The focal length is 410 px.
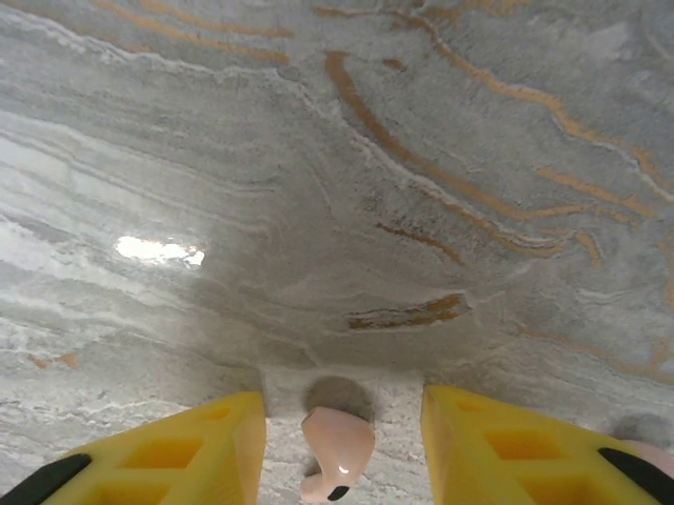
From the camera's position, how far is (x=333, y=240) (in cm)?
7.7

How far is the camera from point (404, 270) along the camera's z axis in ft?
0.259

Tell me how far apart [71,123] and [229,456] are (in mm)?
63

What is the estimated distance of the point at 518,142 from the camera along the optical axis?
0.068 m

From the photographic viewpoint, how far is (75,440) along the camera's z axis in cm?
10.5

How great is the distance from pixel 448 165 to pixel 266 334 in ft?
0.163

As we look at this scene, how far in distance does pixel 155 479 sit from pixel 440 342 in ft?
0.186

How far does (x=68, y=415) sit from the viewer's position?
3.98 inches

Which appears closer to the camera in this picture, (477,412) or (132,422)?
(477,412)

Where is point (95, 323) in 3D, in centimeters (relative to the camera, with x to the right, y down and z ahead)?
(-5.3, 1.5, 8.8)

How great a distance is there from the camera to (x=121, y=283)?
0.275 ft

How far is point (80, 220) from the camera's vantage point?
78mm

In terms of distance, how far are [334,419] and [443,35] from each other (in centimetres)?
7.7

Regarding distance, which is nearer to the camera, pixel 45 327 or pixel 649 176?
pixel 649 176

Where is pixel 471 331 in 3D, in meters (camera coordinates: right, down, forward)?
(0.027, 0.016, 0.084)

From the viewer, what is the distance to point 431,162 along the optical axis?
70 millimetres

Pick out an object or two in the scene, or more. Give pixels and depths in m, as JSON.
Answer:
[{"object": "polished marble-patterned table", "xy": [421, 159], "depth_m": 0.070}, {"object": "pink earbud", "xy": [337, 453], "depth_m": 0.088}]
